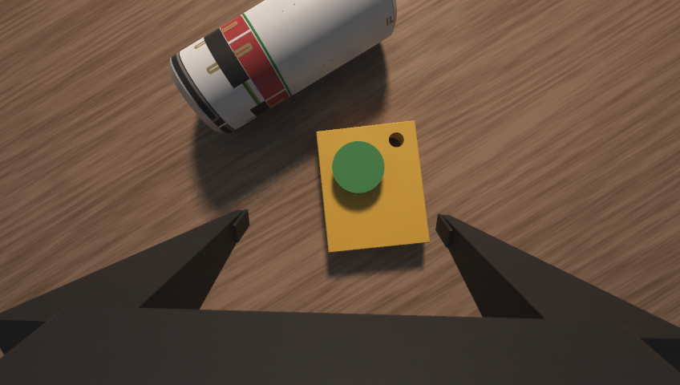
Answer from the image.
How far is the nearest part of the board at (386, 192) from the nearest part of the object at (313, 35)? 2.8 centimetres
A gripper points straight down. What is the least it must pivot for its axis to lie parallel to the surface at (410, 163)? 90°
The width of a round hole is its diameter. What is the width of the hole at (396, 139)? 1.0 centimetres
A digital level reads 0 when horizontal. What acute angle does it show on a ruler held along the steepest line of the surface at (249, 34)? 2°
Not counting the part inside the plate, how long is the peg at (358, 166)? 0.9 centimetres
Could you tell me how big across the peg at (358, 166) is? 3.3 centimetres
